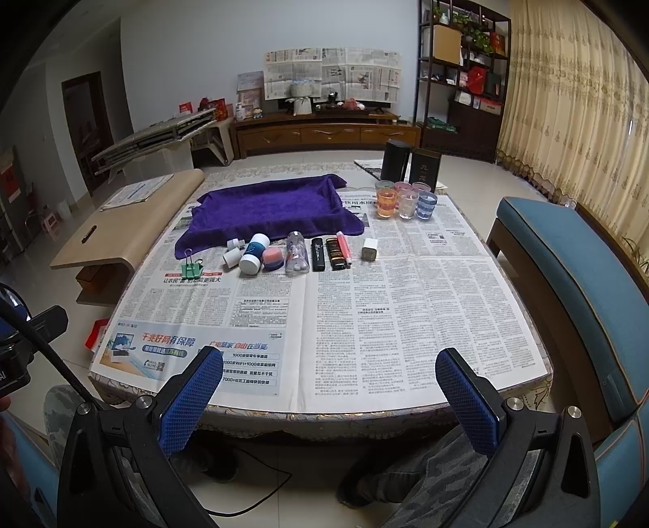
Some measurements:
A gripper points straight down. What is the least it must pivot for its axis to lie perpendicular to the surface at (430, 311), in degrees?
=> 0
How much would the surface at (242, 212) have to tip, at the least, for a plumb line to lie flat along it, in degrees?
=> 90
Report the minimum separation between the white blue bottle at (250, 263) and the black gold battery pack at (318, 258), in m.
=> 0.078
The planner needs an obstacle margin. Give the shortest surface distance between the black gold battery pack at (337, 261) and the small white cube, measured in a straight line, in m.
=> 0.035
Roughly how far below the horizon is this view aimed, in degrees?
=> 42
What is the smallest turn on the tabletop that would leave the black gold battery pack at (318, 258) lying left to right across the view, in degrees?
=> 85
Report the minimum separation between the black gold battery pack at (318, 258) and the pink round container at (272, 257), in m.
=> 0.051
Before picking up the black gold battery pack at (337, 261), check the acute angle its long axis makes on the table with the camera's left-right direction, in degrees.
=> 79
